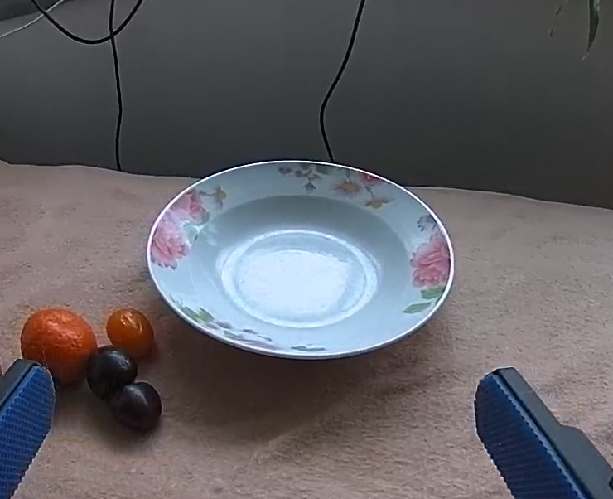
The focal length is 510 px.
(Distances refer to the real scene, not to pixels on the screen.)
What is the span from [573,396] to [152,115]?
467mm

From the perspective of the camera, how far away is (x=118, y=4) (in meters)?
0.45

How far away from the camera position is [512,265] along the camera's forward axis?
1.093 feet

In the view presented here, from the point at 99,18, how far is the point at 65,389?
1.279 ft

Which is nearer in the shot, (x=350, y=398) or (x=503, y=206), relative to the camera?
(x=350, y=398)

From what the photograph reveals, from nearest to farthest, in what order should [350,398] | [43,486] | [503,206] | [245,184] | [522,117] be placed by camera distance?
[43,486] < [350,398] < [245,184] < [503,206] < [522,117]

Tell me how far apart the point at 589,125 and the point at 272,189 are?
389 mm

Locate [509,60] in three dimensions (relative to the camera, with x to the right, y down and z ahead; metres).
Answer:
(0.211, -0.189, 0.467)

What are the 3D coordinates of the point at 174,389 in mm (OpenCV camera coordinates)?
(-65, 71, 244)

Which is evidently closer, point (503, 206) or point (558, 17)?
point (503, 206)

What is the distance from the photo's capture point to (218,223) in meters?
0.33

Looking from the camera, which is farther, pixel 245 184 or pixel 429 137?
pixel 429 137

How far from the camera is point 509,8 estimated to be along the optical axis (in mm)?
437

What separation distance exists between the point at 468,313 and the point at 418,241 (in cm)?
5.4

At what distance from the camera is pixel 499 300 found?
0.30 m

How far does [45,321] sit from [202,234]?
4.66 inches

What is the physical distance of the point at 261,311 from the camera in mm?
285

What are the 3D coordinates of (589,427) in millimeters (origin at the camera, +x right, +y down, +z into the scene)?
(150, 94, 227)

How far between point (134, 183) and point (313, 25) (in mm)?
228

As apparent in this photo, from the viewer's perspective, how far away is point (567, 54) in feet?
1.50

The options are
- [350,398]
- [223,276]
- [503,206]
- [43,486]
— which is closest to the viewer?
[43,486]

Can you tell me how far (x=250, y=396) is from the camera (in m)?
0.24

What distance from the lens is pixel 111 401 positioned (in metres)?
0.22
